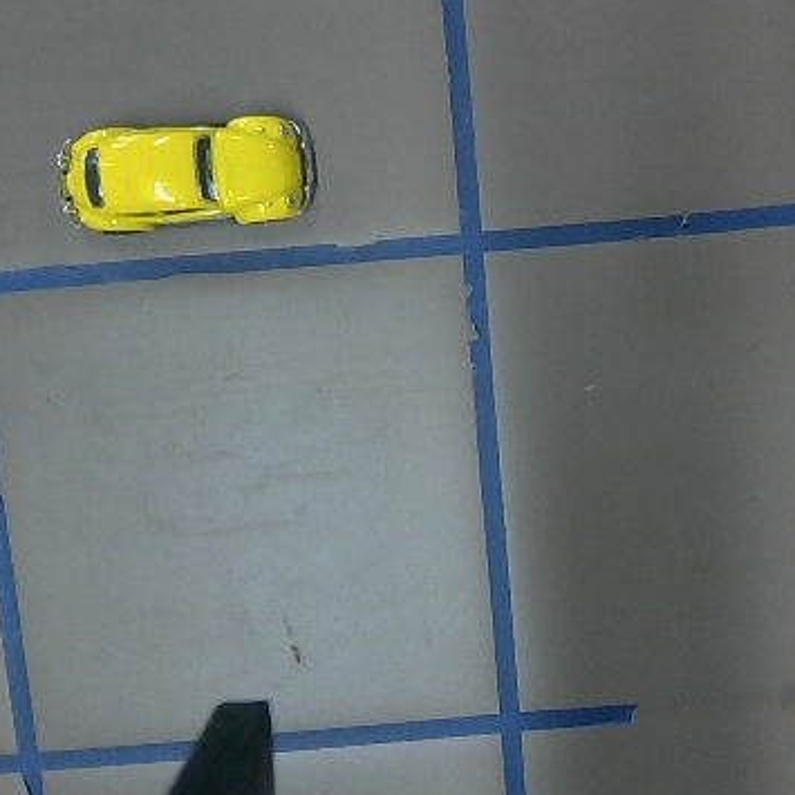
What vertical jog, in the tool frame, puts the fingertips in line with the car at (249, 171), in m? Up 0.104 m.
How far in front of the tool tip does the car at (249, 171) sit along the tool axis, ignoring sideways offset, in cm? Roughly 31.2 cm.
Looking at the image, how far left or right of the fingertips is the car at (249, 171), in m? Left 0.126 m.
